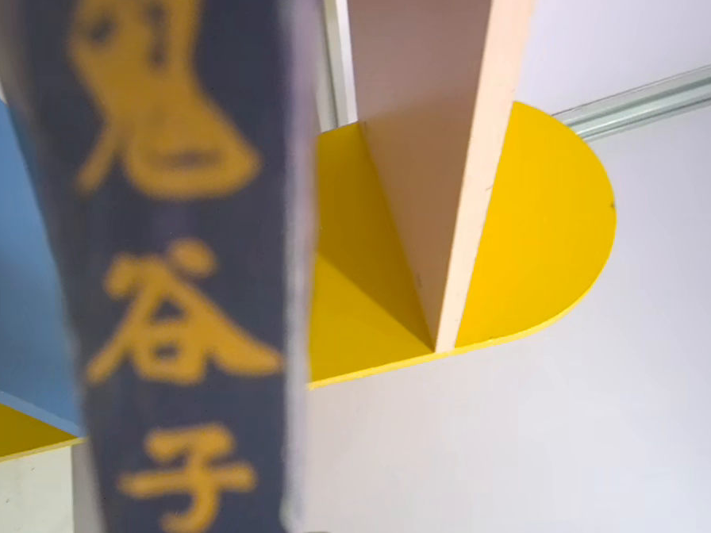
Question: Which sits in front relative to the camera, pixel <375, 275> or pixel <559, 486>? Answer in a sentence.
Answer: Depth-wise, of pixel <375, 275> and pixel <559, 486>, the nearer is pixel <375, 275>.

Question: whats closer to the camera pixel <533, 286> or pixel <697, 113>
Answer in a sentence.
Answer: Out of pixel <533, 286> and pixel <697, 113>, closest to the camera is pixel <533, 286>.

Question: Is the separation between pixel <662, 5> and the camera under 93 cm?
Answer: yep

Question: Along the viewing direction, how far away is pixel <486, 296>? Answer in a sentence.
Answer: Pixel <486, 296> sits 39.2 cm from the camera.

Question: If I'm looking through this camera, how far away is pixel <524, 180>? Answer in a sentence.
Answer: Along the camera's viewing axis, pixel <524, 180> is 43.1 cm out.

Question: I need the actual distance from pixel <486, 296> to pixel <662, 5>, not the on-screen one. Answer in a sentence.
Answer: A straight line from pixel <486, 296> to pixel <662, 5> would be 40.9 cm long.

